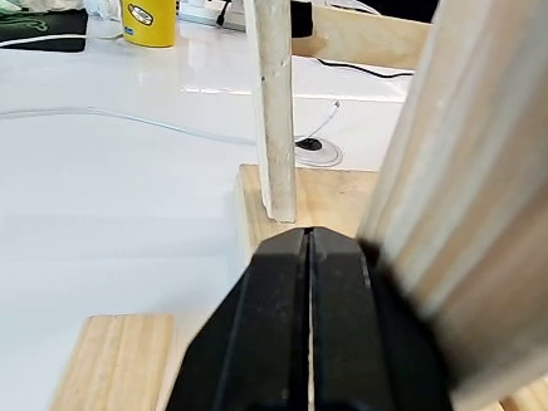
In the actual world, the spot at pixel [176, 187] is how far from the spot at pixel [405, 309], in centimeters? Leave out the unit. 24.7
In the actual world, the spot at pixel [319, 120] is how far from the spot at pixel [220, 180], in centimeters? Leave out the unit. 17.5
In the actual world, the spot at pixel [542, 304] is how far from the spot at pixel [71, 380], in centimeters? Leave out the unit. 16.3
